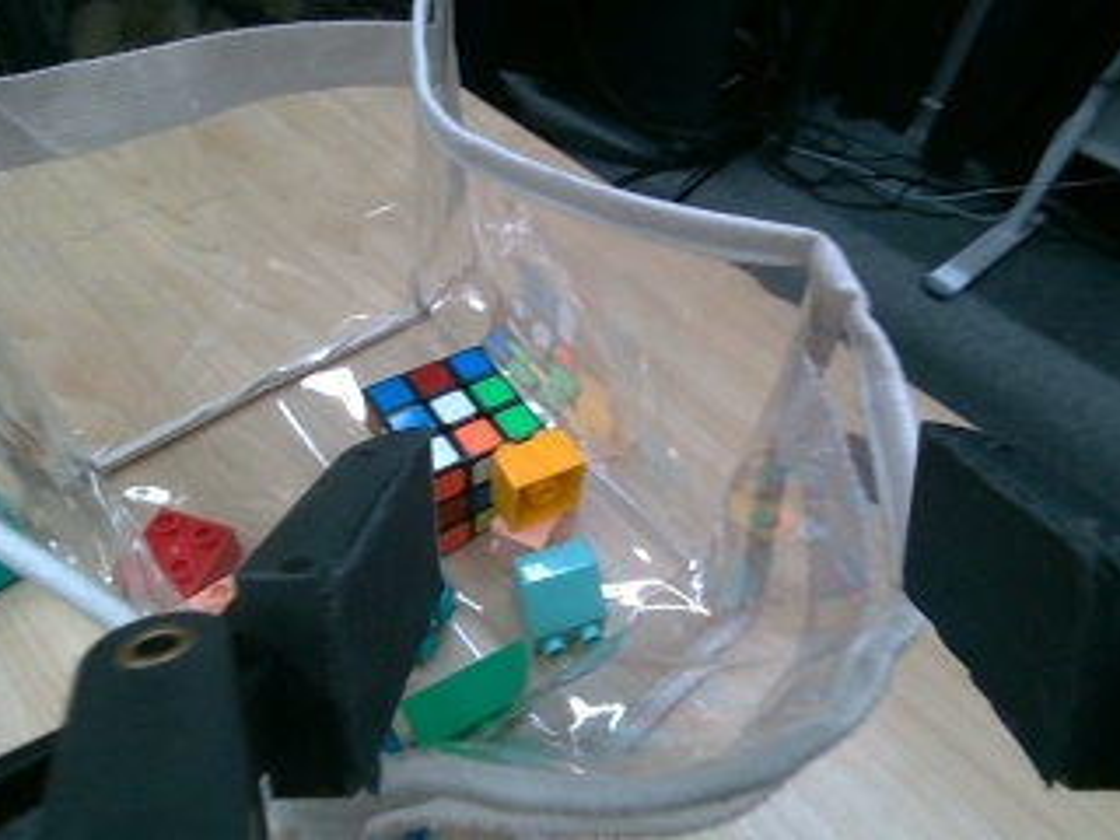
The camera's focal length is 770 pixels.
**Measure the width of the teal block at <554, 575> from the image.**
approximately 3.3 cm

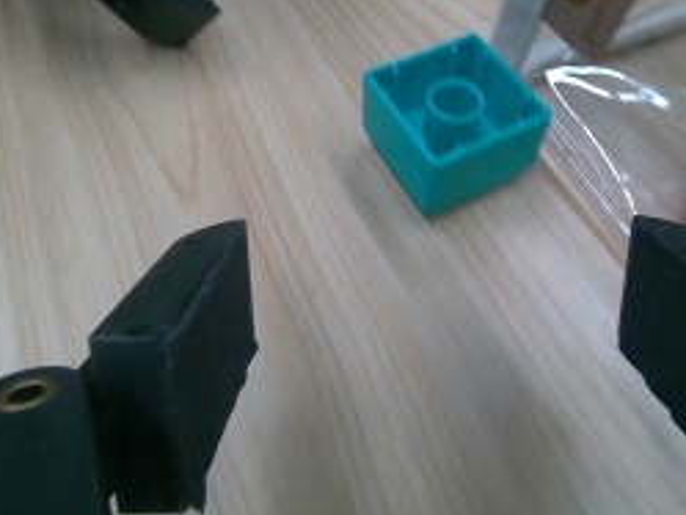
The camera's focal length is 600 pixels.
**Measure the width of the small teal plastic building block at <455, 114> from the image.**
approximately 3.7 cm

